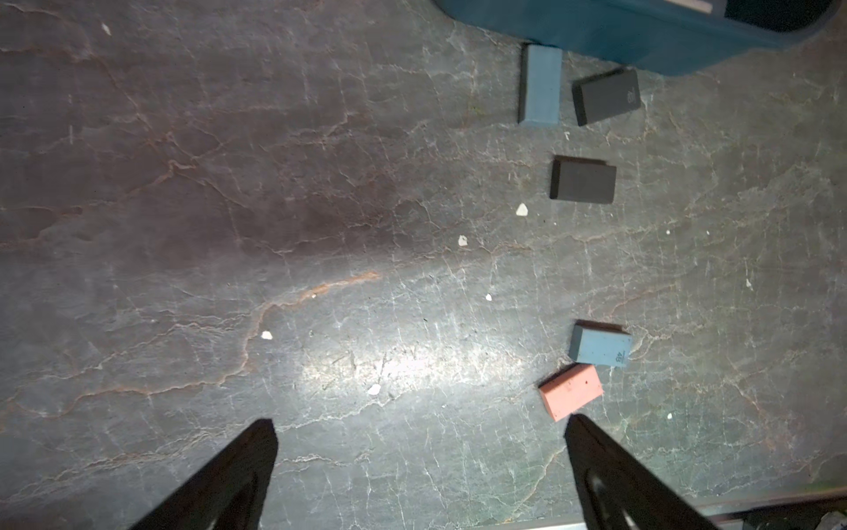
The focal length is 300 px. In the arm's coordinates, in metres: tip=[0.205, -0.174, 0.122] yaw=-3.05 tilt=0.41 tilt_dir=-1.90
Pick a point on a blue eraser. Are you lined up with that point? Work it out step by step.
Blue eraser: at (598, 345)
Where the gripper would land: (392, 324)
Offset right in the image ≈ 0.154 m
Offset up in the image ≈ -0.020 m
Image right, in the arm's axes = (cos(yaw), sin(yaw)) = (cos(-3.05), sin(-3.05)) = (-0.996, -0.091)
Image up, in the arm's axes = (-sin(yaw), cos(yaw)) = (0.091, -0.996)
Move = offset right × image right + offset up × image up = 0.154 × (-0.996, -0.091) + (-0.020) × (0.091, -0.996) = (-0.155, 0.006) m
Target = tip + move = (0.205, -0.174) + (-0.155, 0.006) = (0.050, -0.168) m
Length of the move = √((-0.155)² + 0.006²) = 0.155 m
Lined up (within 0.02 m)? 0.155 ≥ 0.02, so no
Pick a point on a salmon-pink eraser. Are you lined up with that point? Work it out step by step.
Salmon-pink eraser: at (575, 387)
Where the gripper would land: (392, 324)
Offset right in the image ≈ 0.136 m
Offset up in the image ≈ -0.050 m
Image right, in the arm's axes = (cos(yaw), sin(yaw)) = (cos(-3.05), sin(-3.05)) = (-0.996, -0.091)
Image up, in the arm's axes = (-sin(yaw), cos(yaw)) = (0.091, -0.996)
Move = offset right × image right + offset up × image up = 0.136 × (-0.996, -0.091) + (-0.050) × (0.091, -0.996) = (-0.140, 0.037) m
Target = tip + move = (0.205, -0.174) + (-0.140, 0.037) = (0.065, -0.137) m
Length of the move = √((-0.140)² + 0.037²) = 0.145 m
Lined up (within 0.02 m)? 0.145 ≥ 0.02, so no
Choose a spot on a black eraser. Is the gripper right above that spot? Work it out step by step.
Black eraser: at (583, 177)
Where the gripper would land: (392, 324)
Offset right in the image ≈ 0.133 m
Offset up in the image ≈ 0.095 m
Image right, in the arm's axes = (cos(yaw), sin(yaw)) = (cos(-3.05), sin(-3.05)) = (-0.996, -0.091)
Image up, in the arm's axes = (-sin(yaw), cos(yaw)) = (0.091, -0.996)
Move = offset right × image right + offset up × image up = 0.133 × (-0.996, -0.091) + 0.095 × (0.091, -0.996) = (-0.124, -0.107) m
Target = tip + move = (0.205, -0.174) + (-0.124, -0.107) = (0.081, -0.281) m
Length of the move = √((-0.124)² + (-0.107)²) = 0.164 m
Lined up (within 0.02 m)? 0.164 ≥ 0.02, so no
